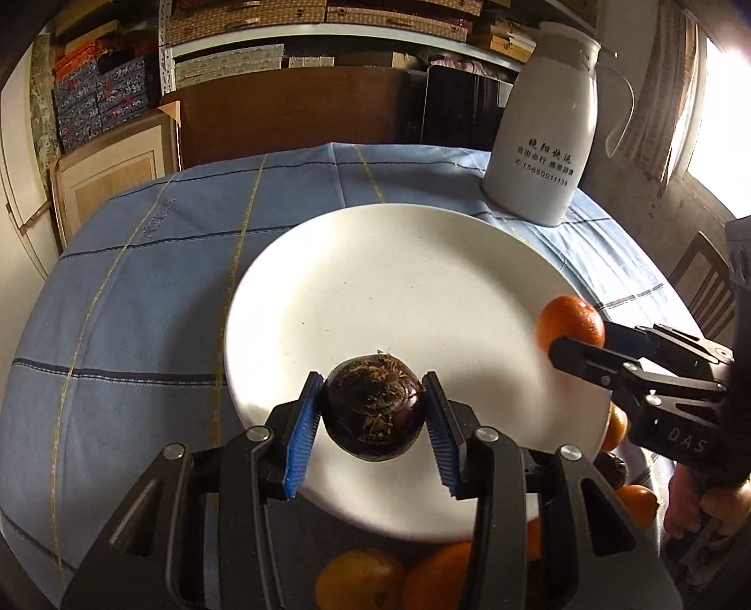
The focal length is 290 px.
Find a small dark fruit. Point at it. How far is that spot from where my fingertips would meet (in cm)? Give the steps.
Where the fingertips would meet: at (370, 384), depth ~ 13.1 cm
Small dark fruit: at (371, 405), depth ~ 9.5 cm
Ahead = object depth - fingertip depth = 9.5 - 13.1 = -3.6 cm
Right of the fingertips ~ 0.0 cm
Down from the fingertips ~ -0.2 cm
Straight-line distance = sqrt(ahead**2 + right**2 + down**2) = sqrt((-3.6)**2 + 0.0**2 + (-0.2)**2) = 3.6 cm
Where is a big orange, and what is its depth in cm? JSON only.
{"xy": [567, 316], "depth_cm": 13.3}
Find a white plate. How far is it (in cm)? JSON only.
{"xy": [436, 289], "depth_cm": 22.2}
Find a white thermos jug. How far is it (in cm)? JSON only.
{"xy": [546, 132], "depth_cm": 25.7}
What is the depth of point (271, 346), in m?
0.162
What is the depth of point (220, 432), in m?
0.139
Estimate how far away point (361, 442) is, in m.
0.092
